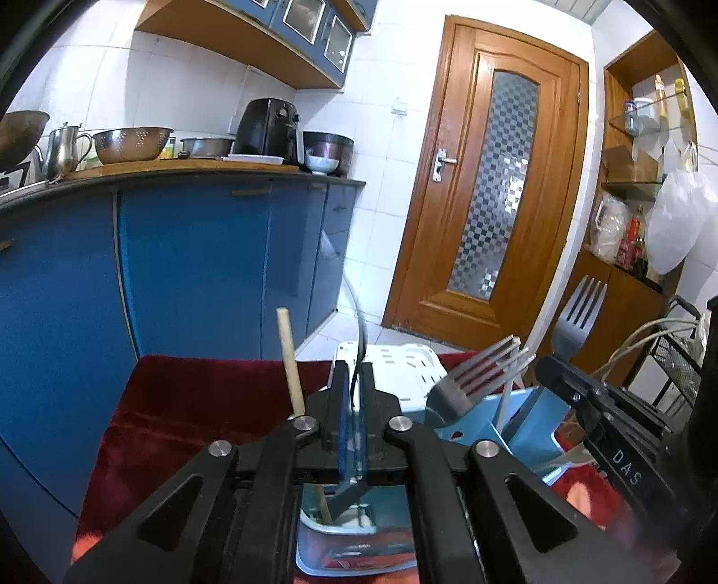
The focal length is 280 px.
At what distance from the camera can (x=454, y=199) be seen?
1.290 metres

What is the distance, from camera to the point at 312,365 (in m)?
0.363

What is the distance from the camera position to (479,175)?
1.211 metres

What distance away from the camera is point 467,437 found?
6.27 inches

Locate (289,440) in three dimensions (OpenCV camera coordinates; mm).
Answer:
(-19, 40, 69)

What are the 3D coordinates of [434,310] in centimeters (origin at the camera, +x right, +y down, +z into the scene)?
(43.0, 6.6, 152.3)

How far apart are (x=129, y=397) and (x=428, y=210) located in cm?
141.3

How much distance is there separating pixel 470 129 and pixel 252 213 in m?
1.157

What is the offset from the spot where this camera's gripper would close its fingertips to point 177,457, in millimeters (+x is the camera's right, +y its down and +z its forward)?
(-170, 114, 56)

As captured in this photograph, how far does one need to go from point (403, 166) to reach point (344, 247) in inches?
21.56

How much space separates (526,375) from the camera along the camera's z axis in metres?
1.337

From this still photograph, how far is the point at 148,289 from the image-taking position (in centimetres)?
41.8

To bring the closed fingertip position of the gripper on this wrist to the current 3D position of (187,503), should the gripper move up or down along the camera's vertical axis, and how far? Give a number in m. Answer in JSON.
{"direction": "down", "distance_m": 0.017}

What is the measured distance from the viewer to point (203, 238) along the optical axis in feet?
1.742

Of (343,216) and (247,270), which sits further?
(343,216)

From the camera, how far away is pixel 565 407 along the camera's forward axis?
5.89 inches

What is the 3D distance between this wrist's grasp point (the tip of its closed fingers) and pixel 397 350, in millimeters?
152

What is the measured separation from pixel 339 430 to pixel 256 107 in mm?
1143

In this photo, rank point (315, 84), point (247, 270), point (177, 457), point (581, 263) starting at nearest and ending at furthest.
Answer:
point (177, 457) < point (247, 270) < point (581, 263) < point (315, 84)

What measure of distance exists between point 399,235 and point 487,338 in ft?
2.566

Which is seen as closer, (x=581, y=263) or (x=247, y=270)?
(x=247, y=270)

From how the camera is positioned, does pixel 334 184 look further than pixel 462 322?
No

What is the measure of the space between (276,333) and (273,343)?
44 millimetres

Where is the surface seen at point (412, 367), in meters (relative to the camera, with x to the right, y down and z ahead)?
(0.050, 0.064, 0.249)

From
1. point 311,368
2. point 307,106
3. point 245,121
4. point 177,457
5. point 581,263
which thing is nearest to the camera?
point 177,457

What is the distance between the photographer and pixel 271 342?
1010mm

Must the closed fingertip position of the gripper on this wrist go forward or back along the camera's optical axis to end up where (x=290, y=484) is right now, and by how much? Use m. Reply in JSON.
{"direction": "back", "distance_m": 0.076}
